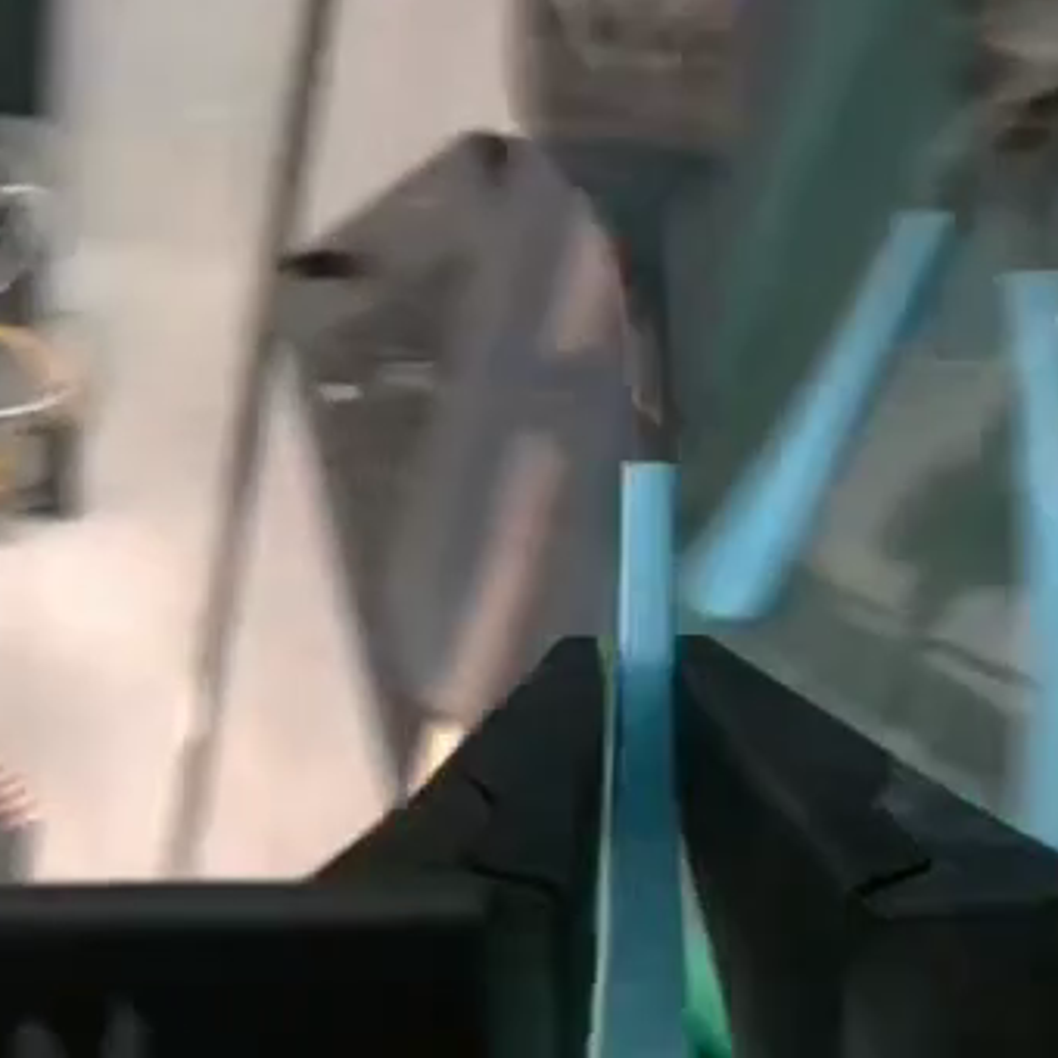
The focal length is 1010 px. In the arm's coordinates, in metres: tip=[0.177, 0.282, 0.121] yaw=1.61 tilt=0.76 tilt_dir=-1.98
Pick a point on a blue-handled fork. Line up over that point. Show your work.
Blue-handled fork: at (645, 561)
Where the gripper would land: (991, 579)
Gap right in the picture: about 0.001 m
Gap up in the picture: about 0.013 m
Picture right, in the arm's axes = (cos(yaw), sin(yaw)) = (cos(1.61), sin(1.61)) = (-0.039, 0.999)
Picture up, in the arm's axes = (-sin(yaw), cos(yaw)) = (-0.999, -0.039)
Move = gap right * picture right + gap up * picture up = 0.001 * (-0.039, 0.999) + 0.013 * (-0.999, -0.039) = (-0.013, 0.000) m
Target = tip + move = (0.177, 0.282) + (-0.013, 0.000) = (0.164, 0.282) m
Distance to move = sqrt((-0.013)^2 + 0.000^2) = 0.013 m
Already lined up (within 0.02 m)? 0.013 < 0.02, so yes
